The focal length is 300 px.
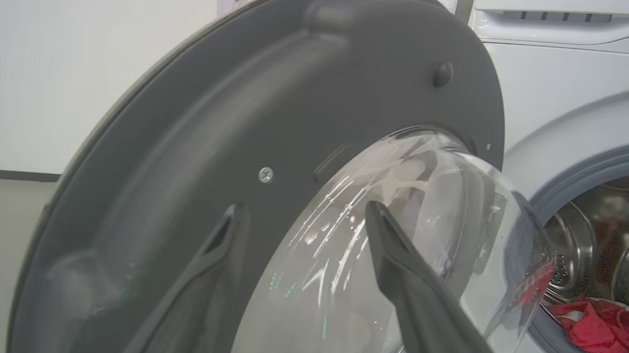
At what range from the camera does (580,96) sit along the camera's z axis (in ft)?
1.064

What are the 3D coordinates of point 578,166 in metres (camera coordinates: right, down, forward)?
(0.307, -0.012, 0.350)

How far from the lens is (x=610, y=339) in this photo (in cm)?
43.0

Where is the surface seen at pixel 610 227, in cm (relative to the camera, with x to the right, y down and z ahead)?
(59.9, 10.5, 60.5)

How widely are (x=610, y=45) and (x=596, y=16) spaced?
0.035 meters

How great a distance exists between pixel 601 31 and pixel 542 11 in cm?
6.1

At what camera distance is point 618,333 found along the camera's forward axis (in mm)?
434

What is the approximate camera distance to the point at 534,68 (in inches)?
13.52

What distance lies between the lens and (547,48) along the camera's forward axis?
0.332 metres

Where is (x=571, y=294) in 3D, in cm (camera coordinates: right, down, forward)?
(52.4, 24.2, 61.9)

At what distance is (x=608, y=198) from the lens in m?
0.596

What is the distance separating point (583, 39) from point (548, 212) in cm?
20.4

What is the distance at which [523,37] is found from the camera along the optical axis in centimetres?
34.4

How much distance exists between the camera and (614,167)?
330mm

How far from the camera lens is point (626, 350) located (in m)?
0.415

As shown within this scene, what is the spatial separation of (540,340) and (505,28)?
414 millimetres
